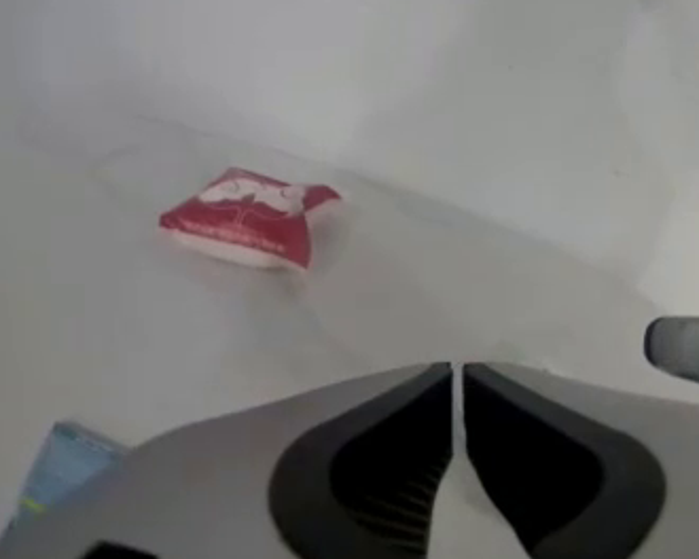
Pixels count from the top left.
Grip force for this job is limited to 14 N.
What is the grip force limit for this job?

14 N

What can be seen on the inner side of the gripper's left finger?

A row of ridges

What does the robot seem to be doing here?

Probably picking up small items

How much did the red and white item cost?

The photo doesn't show a price, so I can't tell.

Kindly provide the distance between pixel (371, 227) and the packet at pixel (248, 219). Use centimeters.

Pixel (371, 227) and the packet at pixel (248, 219) are 11.2 centimeters apart.

